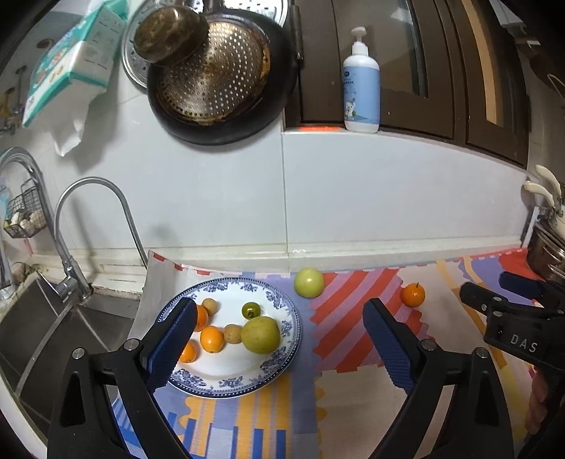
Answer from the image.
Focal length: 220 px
Q: Do you have the large yellow-green pear in sight?
A: Yes.
Q: Camera-wise, the blue-and-white plate or point (454, 254), which is closer?
A: The blue-and-white plate.
Q: please estimate depth for the pump bottle
A: 246 millimetres.
Q: Where in the image can you see a curved tap?
A: (125, 205)
Q: Tell me the distance from the viewpoint to point (429, 232).
A: 353 millimetres.
Q: Does point (194, 388) fall at a range of less than 100 millimetres from the camera?
A: No.
